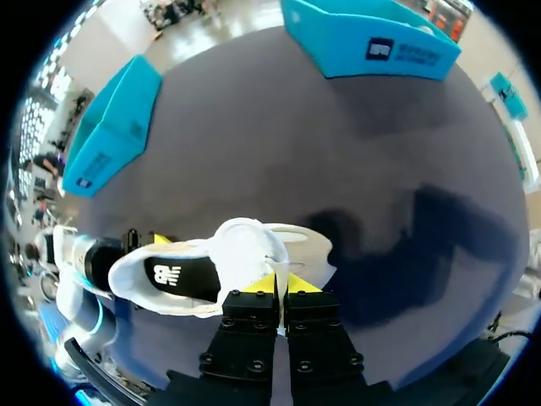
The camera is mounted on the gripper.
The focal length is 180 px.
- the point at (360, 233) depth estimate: 8 inches
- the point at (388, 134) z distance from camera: 9 inches
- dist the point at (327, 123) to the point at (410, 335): 14 inches
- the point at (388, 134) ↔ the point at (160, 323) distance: 21 inches
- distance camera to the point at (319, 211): 9 inches
